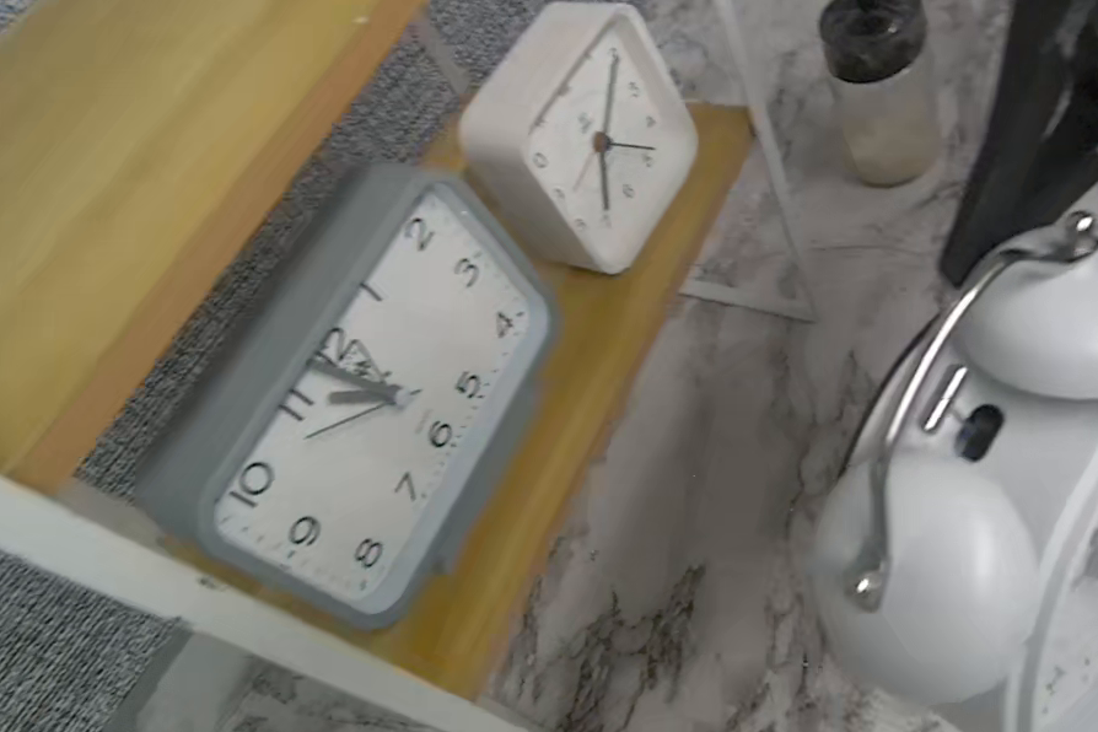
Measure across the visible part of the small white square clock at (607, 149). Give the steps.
True size ≈ 9.4 cm
Opposite edges: (500, 64), (671, 200)
Apparent size = √((671 − 500)² + (200 − 64)²) = 218 px
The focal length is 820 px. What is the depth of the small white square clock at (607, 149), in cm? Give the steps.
Depth = focal length × true size ÷ apparent size = 820 × 9.4 ÷ 218 = 35.4 cm
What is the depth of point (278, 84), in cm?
20.9
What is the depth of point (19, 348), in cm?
18.9
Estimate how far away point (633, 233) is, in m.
0.373
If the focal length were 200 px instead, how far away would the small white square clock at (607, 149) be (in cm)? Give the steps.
Depth = focal length × true size ÷ apparent size = 200 × 9.4 ÷ 218 = 8.6 cm
